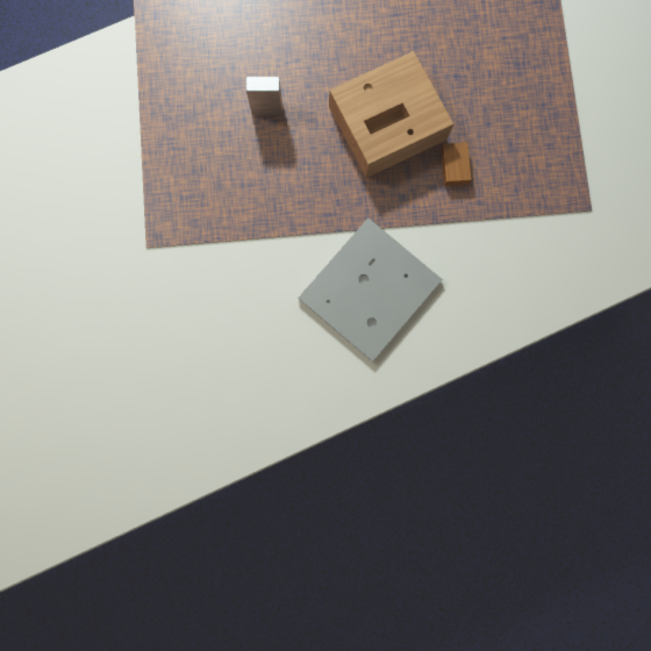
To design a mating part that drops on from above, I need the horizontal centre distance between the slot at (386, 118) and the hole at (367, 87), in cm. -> about 4.5 cm
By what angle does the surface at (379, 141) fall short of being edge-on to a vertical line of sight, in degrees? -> about 90°
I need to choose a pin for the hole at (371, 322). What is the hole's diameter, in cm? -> about 1.2 cm
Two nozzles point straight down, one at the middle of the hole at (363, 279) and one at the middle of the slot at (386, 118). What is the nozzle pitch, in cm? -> about 19.0 cm
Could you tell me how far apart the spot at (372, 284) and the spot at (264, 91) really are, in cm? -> about 26.0 cm
